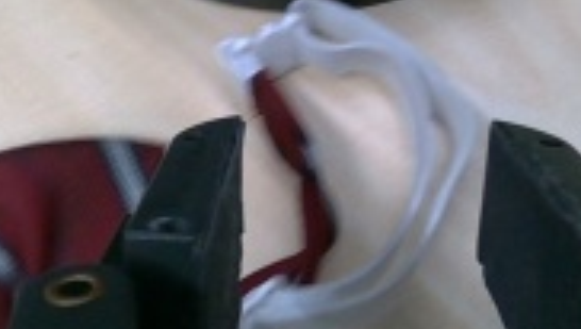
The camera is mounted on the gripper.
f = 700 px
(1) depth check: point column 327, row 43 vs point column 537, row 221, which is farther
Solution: Point column 327, row 43
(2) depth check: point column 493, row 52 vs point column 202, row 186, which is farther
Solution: Point column 493, row 52
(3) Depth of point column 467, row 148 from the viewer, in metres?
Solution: 0.152 m
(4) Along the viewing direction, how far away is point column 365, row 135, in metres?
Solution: 0.155 m
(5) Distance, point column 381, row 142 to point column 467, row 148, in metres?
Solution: 0.019 m
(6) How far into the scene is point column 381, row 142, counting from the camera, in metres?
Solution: 0.155 m
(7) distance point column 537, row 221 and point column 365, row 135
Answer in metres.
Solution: 0.075 m
